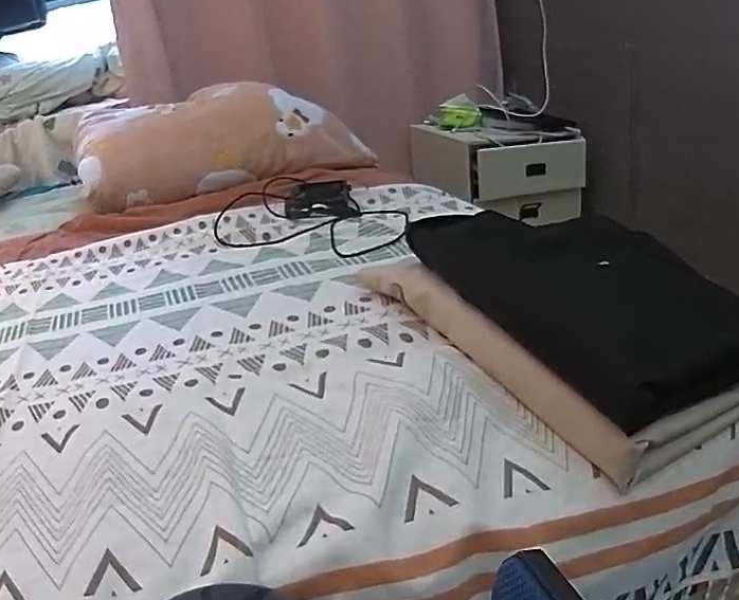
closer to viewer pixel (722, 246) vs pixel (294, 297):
pixel (294, 297)
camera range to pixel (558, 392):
51.3 cm
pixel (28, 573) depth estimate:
36.7 cm
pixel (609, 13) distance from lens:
179.3 cm
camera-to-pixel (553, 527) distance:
43.7 cm
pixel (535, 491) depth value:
46.2 cm
